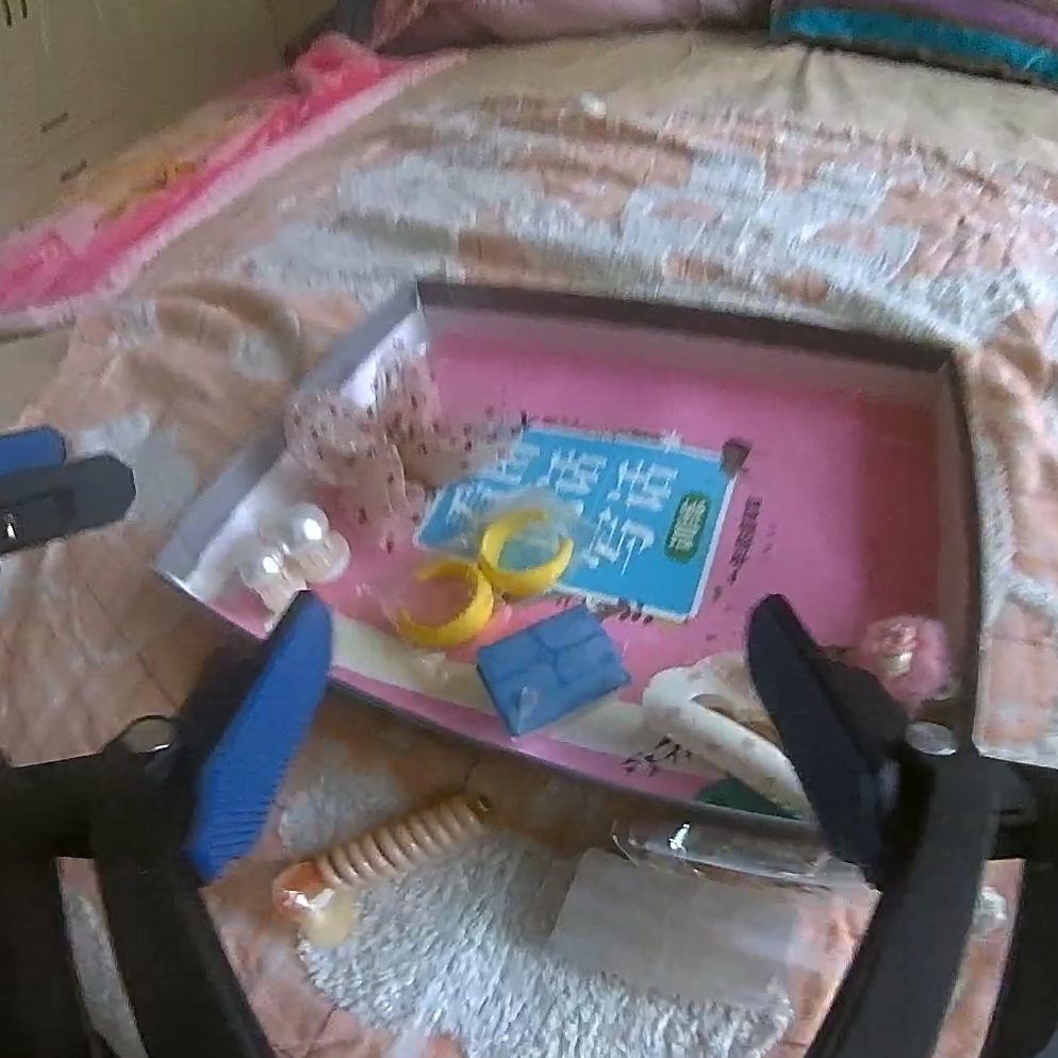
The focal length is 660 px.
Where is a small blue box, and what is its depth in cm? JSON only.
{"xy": [547, 670], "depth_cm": 19.5}
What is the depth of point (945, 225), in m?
0.422
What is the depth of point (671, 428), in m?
0.301
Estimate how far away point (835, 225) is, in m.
0.434
